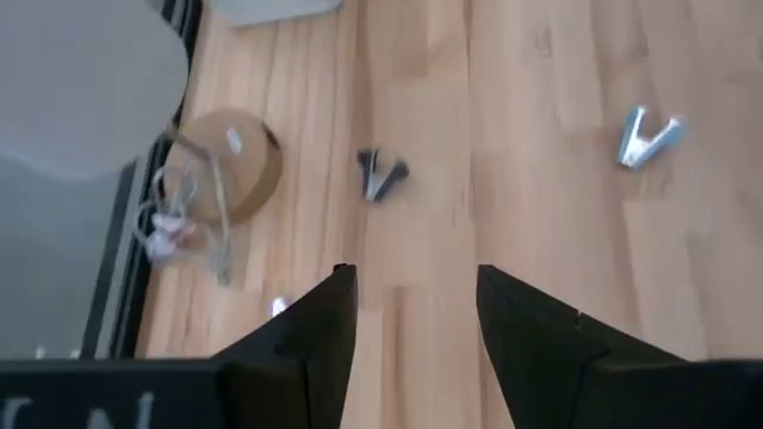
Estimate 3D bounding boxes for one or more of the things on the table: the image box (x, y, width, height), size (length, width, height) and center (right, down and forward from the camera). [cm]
1. silver metal clip: [618, 106, 68, 63]; [5.3, 4.7, 2.5]; [25.2, -6.8, 36.2] cm
2. black metal clip: [358, 149, 51, 54]; [5.2, 5.0, 2.8]; [0.4, -4.2, 41.7] cm

